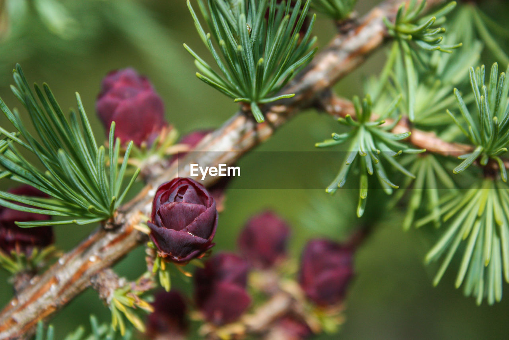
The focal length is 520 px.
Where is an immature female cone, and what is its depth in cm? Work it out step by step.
Position in the image: (183, 220)
Opposite edges: (181, 261), (183, 178)
Span in pixels = √((183 - 181)² + (261 - 178)²) = 83 px
Physical span ≈ 1.2 cm
Distance from the camera = focal length × physical span / span in pixels = 520 × 1.2 / 83 = 7.5 cm
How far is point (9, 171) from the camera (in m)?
0.076
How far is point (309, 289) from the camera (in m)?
0.113
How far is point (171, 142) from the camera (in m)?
0.095
